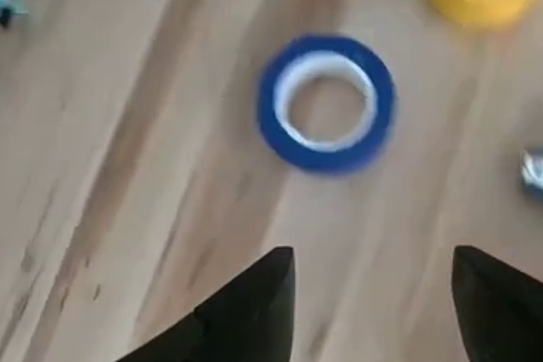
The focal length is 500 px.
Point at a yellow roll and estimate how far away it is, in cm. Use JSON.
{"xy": [482, 2], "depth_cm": 22.2}
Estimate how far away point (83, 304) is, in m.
0.233
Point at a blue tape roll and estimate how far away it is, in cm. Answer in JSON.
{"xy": [318, 55], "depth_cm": 21.9}
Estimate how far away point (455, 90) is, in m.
0.241
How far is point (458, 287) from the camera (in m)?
0.102
